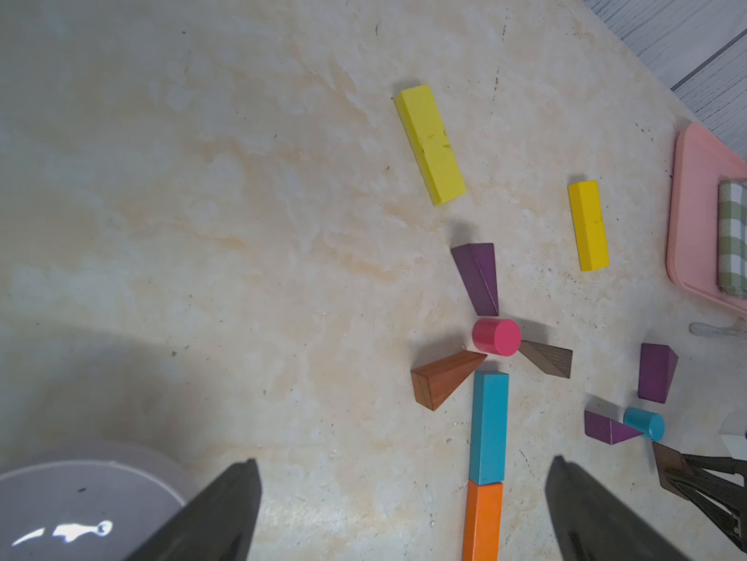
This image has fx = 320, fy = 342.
**Question:** If y grows downward from the top of the photo, does the yellow bar at pixel (417, 107) have a bigger y than the orange bar at pixel (484, 495)?
**Answer:** no

**Question:** For someone facing the camera, would it be right to tell them the blue cylinder at pixel (640, 420) is on their left compared to the yellow bar at pixel (417, 107)?
**Answer:** yes

**Question:** Is pulling the yellow bar at pixel (417, 107) to the left in the photo a way to move it away from the blue cylinder at pixel (640, 420)?
**Answer:** yes

**Question:** Is a leftward sweep from the image centre the one that risks meeting the pink cylinder at pixel (496, 334)?
**Answer:** no

**Question:** Swiping the pink cylinder at pixel (496, 334) away from the gripper: left or right, from the camera's view?
**Answer:** right

